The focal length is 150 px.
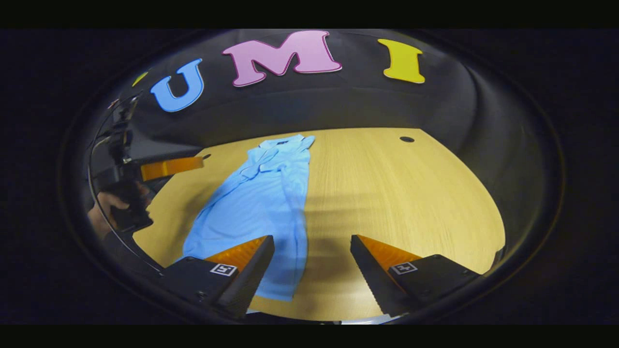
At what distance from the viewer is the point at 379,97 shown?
1.358ft

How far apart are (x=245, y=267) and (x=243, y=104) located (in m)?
0.650

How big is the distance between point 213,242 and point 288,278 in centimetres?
19.4

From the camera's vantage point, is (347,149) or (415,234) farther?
(347,149)

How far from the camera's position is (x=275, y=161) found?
1.484ft

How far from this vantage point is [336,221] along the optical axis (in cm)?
26.2

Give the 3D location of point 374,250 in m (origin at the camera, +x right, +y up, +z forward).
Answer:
(0.056, -0.063, 0.105)

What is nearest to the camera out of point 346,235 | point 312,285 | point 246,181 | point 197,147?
point 312,285

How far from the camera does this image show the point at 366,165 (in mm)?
369

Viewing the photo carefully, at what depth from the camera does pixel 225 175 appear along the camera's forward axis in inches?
18.07

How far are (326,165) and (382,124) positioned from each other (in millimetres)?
404

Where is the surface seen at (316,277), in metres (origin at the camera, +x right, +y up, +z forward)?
(0.010, -0.161, 0.183)

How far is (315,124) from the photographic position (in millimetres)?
581

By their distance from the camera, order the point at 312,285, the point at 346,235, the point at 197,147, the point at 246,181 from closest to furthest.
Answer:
1. the point at 312,285
2. the point at 346,235
3. the point at 246,181
4. the point at 197,147

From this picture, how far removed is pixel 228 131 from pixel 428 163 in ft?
2.883

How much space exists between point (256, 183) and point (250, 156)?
7.32 inches

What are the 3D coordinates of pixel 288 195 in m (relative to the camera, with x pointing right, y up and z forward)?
(-0.049, -0.024, 0.332)

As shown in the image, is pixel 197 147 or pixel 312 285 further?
pixel 197 147

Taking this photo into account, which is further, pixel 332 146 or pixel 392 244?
pixel 332 146

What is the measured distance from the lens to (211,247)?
0.765ft

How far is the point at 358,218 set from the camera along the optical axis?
25.7 centimetres

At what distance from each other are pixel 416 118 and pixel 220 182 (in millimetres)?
868

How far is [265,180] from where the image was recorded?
0.392m
